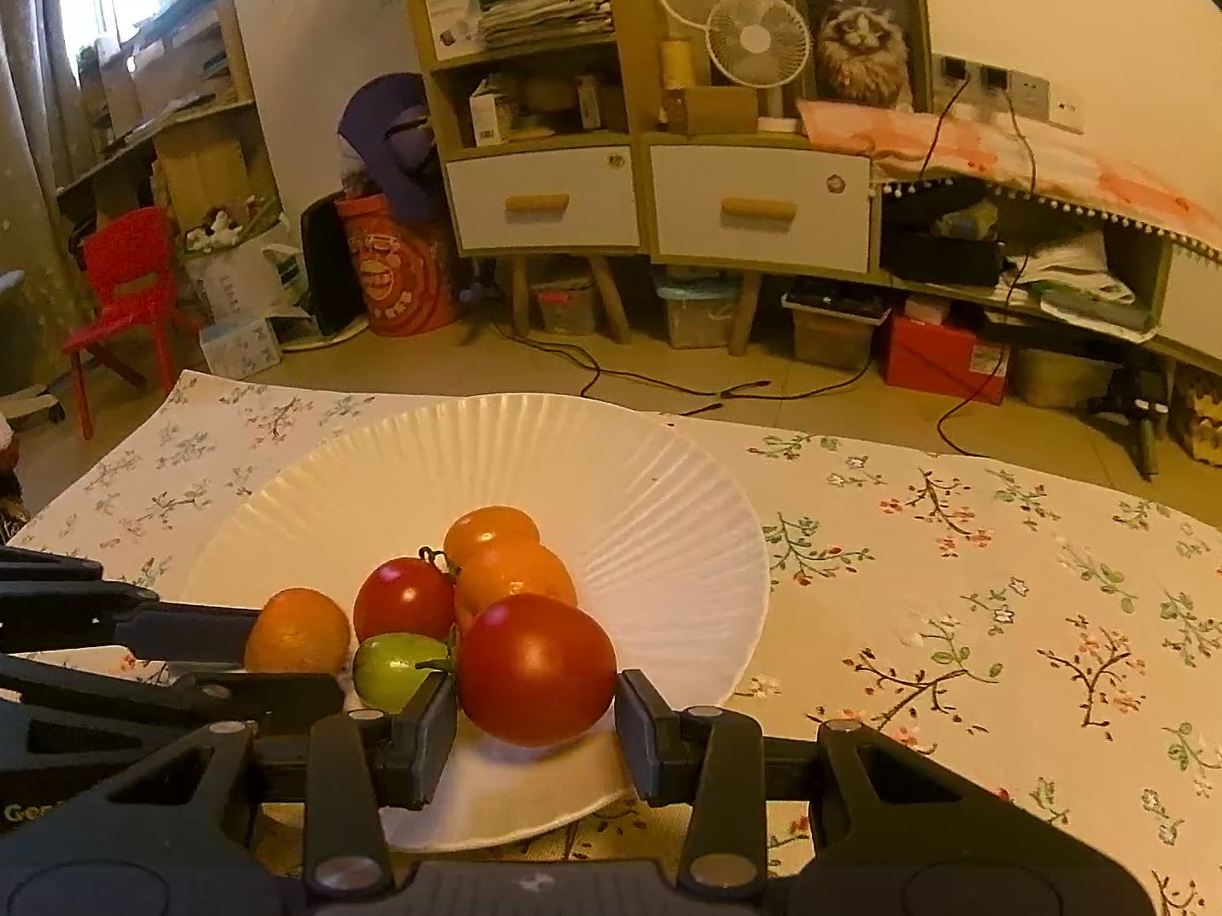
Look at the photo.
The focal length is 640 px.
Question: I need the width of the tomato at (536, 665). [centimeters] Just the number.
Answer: 3.7

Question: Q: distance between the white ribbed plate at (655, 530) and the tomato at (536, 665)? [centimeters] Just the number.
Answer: 10.6

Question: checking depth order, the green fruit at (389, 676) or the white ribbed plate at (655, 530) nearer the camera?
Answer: green fruit

